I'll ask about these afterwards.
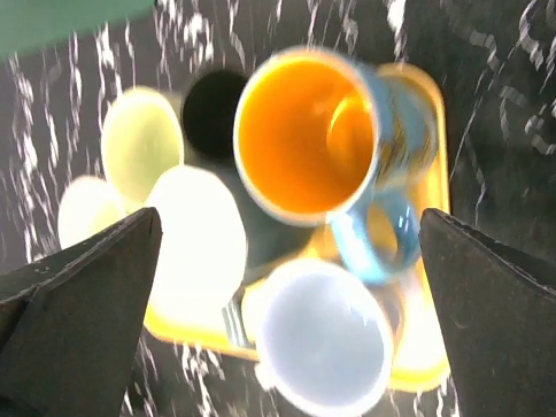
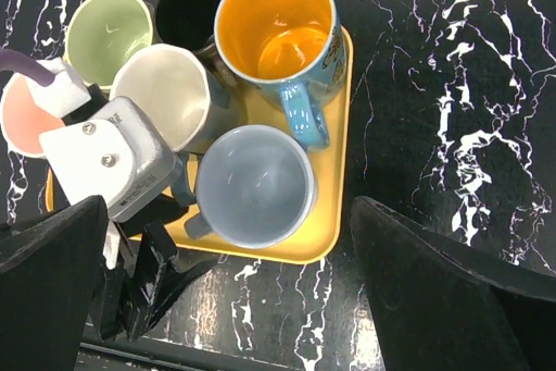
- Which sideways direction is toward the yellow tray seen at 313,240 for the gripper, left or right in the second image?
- right
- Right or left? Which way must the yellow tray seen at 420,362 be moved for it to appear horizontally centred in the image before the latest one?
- left
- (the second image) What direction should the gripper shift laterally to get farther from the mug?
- left
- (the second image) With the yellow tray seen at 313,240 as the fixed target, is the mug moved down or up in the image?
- down
